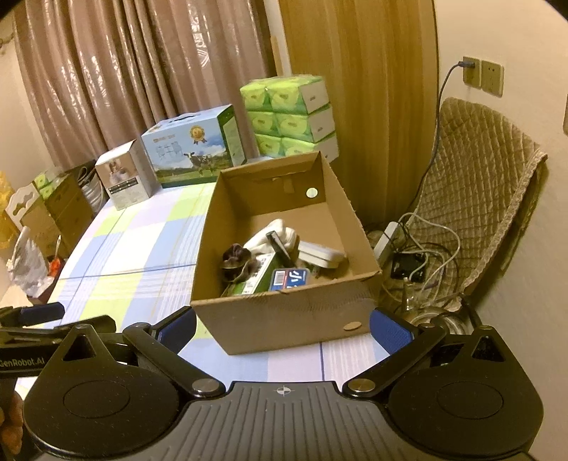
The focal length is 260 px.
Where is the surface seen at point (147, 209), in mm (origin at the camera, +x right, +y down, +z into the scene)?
(-416, -110, 729)

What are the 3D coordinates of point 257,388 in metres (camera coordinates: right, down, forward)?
(-0.006, 0.034, 0.057)

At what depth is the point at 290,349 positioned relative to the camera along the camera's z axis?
1.154ft

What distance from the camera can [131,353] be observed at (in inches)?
2.93

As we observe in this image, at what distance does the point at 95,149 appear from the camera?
140.4 centimetres

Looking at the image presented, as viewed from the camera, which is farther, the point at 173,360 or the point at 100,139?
the point at 100,139

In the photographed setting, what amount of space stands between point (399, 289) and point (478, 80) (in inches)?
26.87

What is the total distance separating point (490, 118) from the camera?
17.70 inches

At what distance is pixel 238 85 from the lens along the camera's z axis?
4.476ft

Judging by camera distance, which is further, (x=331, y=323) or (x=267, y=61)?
(x=267, y=61)

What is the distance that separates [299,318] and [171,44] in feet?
5.349

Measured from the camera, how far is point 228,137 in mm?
689

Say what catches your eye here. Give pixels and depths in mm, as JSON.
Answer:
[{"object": "green packet", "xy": [259, 278], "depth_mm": 388}, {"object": "white flat case", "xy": [321, 254], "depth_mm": 400}, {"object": "checked tablecloth", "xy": [135, 248], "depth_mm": 598}, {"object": "white cloth", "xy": [277, 231], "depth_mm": 449}, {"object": "quilted chair", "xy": [476, 192], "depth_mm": 564}, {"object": "open cardboard box", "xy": [284, 319], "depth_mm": 300}]

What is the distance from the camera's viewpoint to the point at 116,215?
2.466 ft

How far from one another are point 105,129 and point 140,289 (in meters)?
1.509

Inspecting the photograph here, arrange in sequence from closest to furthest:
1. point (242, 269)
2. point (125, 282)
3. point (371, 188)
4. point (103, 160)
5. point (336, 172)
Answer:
point (242, 269)
point (125, 282)
point (103, 160)
point (336, 172)
point (371, 188)

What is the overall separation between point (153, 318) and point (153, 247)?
218 millimetres

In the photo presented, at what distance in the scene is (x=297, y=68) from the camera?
25.40 inches
